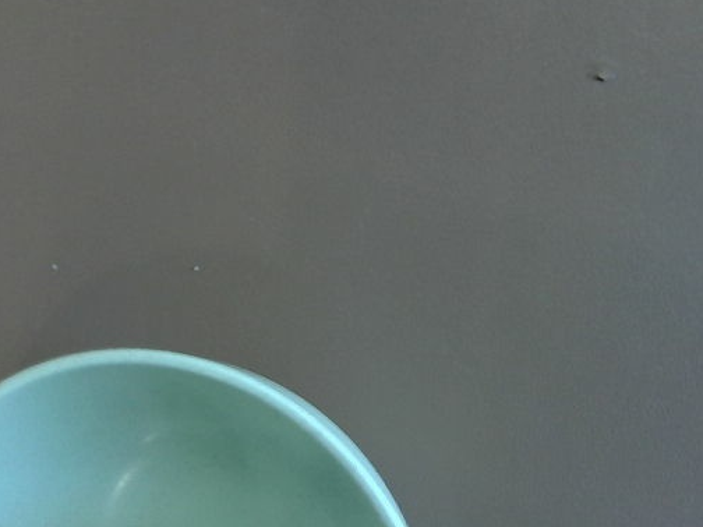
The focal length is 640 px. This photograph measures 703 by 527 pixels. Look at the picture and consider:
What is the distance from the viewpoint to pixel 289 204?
196mm

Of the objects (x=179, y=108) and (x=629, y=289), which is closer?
(x=629, y=289)

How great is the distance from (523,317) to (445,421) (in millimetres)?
38

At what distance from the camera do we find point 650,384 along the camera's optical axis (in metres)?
0.18

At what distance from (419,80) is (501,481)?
11.8cm

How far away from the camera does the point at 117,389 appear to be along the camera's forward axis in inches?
6.54

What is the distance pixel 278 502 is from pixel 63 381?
0.236ft

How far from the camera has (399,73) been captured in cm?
19.1

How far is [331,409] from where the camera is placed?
19.2 cm

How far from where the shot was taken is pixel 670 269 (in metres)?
0.18

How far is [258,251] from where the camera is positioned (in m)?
0.20

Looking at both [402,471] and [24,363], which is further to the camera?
[24,363]

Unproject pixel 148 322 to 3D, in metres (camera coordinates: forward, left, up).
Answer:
(0.203, 0.064, -0.019)

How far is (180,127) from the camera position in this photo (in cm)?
20.2

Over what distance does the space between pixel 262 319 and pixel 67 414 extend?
0.06 m

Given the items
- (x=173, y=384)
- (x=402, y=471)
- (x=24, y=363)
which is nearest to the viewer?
(x=173, y=384)

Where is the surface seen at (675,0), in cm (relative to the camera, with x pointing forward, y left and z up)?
(17.8, -9.0, 7.3)

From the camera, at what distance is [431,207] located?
0.19 m

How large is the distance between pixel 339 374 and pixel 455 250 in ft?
0.17

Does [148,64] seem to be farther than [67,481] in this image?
Yes

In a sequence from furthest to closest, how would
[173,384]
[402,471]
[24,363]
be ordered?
[24,363] → [402,471] → [173,384]

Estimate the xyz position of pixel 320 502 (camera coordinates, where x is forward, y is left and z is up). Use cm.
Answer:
(18.8, 0.9, -6.9)
